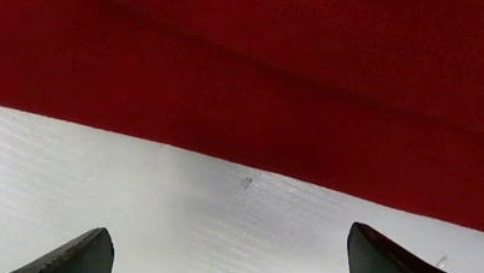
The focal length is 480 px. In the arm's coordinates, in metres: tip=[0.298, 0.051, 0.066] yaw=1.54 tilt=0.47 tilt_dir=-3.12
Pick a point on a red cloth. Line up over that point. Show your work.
Red cloth: at (402, 46)
Where the gripper would land: (236, 181)
Error right in the image ≈ 0.055 m
Error up in the image ≈ 0.054 m
Image right, in the arm's axes = (cos(yaw), sin(yaw)) = (cos(1.54), sin(1.54)) = (0.031, 1.000)
Image up, in the arm's axes = (-sin(yaw), cos(yaw)) = (-1.000, 0.031)
Move = error right × image right + error up × image up = 0.055 × (0.031, 1.000) + 0.054 × (-1.000, 0.031) = (-0.052, 0.057) m
New position = tip + move = (0.298, 0.051) + (-0.052, 0.057) = (0.246, 0.108) m
Length of the move = √((-0.052)² + 0.057²) = 0.077 m
Already lined up (within 0.02 m)? 0.077 ≥ 0.02, so no
